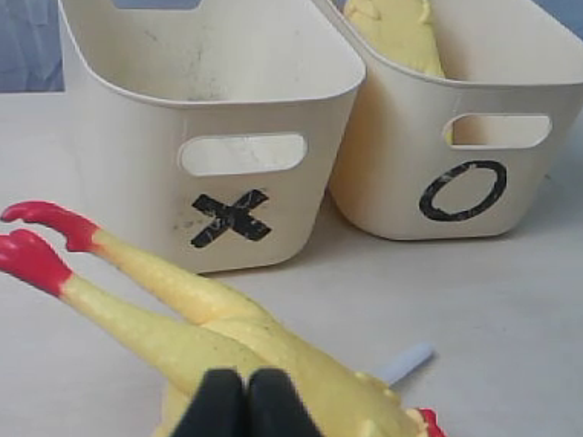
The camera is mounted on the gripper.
> camera-to-point at <472, 356> minus camera-to-long-necked chicken seen at <303, 364>?
Options: 341mm | 181mm | 96mm | 51mm
181mm
> What's the as-the-crow-flies distance from the long-necked chicken seen at <303, 364> to the point at <208, 338>?
Options: 21mm | 14mm | 46mm | 31mm
46mm
> 700mm: is the point at <78, 338> farther than that from the camera?
Options: Yes | No
No
> Let me check the distance from the point at <472, 356> to the point at <150, 349>.
Options: 275mm | 540mm
275mm
